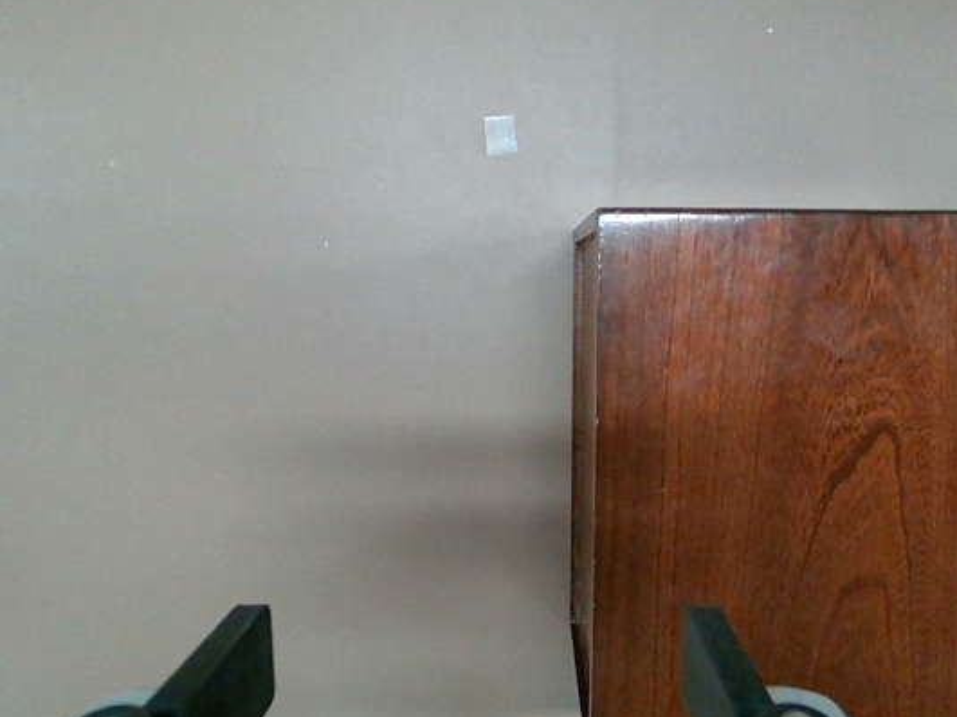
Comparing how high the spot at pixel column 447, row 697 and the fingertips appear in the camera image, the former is lower.
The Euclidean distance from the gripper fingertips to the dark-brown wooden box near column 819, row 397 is 27.1 cm.
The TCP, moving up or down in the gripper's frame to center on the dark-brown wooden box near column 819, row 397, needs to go 2.3 cm up.
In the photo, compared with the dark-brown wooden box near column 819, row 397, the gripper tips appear lower.
